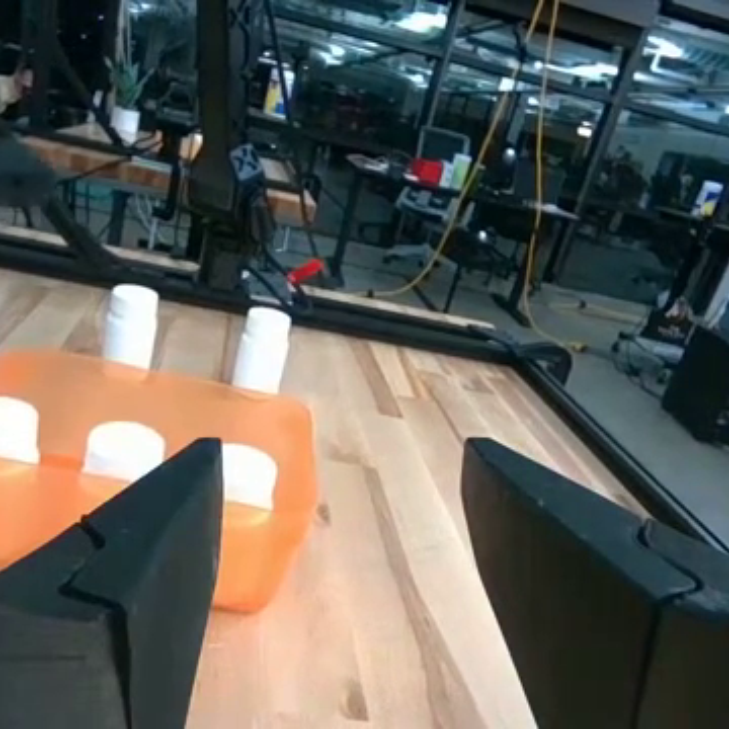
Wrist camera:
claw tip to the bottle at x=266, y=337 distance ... 0.436 m
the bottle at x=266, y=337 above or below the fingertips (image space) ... above
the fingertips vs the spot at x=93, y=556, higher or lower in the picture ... higher
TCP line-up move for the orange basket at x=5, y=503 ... left by 0.140 m, down by 0.106 m
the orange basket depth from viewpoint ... 0.294 m
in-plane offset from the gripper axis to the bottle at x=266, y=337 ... left by 0.034 m, down by 0.114 m
